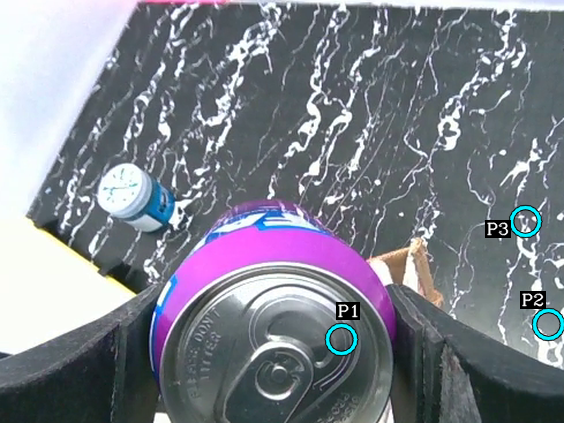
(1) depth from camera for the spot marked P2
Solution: Roughly 39.4 cm.
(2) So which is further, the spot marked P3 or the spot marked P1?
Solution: The spot marked P3.
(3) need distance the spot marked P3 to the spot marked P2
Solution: Roughly 10.4 cm.
